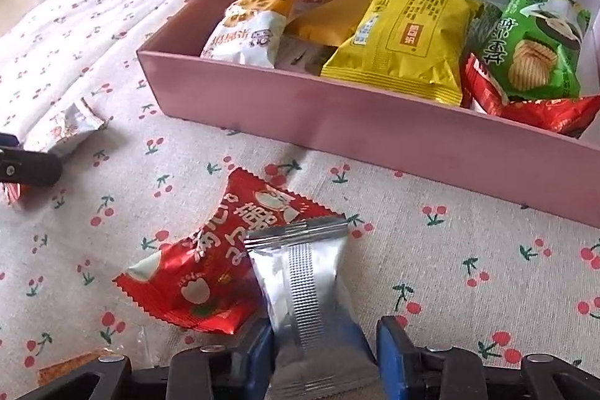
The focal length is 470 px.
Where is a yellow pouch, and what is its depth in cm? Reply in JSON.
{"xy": [405, 46], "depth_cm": 19.2}
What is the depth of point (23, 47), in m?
0.35
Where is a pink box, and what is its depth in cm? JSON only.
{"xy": [571, 178], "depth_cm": 17.5}
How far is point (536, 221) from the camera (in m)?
0.19
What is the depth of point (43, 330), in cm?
17.4
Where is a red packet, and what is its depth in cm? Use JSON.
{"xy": [201, 285], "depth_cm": 16.3}
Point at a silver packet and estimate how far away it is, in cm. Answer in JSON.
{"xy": [322, 350], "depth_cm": 12.6}
